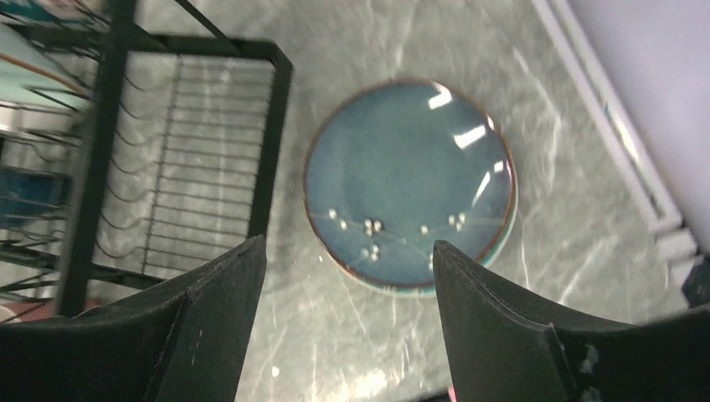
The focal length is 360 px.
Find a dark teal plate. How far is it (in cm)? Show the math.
Pixel: (410, 172)
Edges: (316, 233), (502, 139)
Size in the image = √((502 - 316)² + (233 - 139)²) = 208 px
Physical size ≈ 21.1 cm
Distance = focal length · physical size / size in the image = 360 · 21.1 / 208 = 36.5 cm
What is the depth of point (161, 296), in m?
0.085
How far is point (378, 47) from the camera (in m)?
0.429
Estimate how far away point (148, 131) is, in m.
0.478
